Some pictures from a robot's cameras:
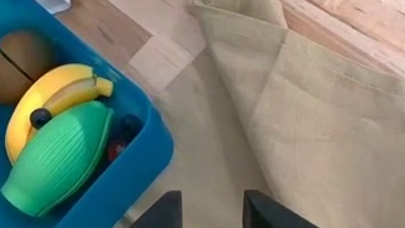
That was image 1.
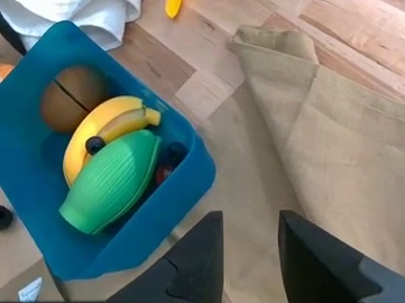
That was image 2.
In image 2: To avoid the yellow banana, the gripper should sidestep right.
